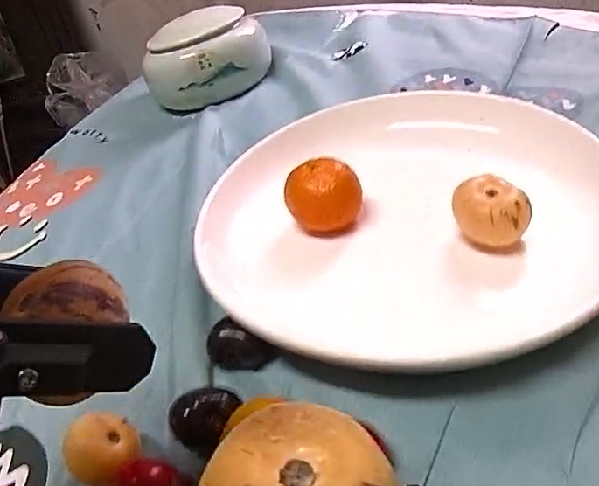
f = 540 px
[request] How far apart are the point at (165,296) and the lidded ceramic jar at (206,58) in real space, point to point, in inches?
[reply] About 11.2 inches.
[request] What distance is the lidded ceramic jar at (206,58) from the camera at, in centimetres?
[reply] Roughly 51.0 centimetres from the viewpoint.
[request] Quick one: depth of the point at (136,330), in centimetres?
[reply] I'd say 13.0 centimetres.
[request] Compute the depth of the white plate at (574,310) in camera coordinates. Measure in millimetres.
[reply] The depth is 205 millimetres.
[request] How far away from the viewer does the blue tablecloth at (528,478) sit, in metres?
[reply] Around 0.187 metres.
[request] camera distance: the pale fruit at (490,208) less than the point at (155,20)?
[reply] Yep.
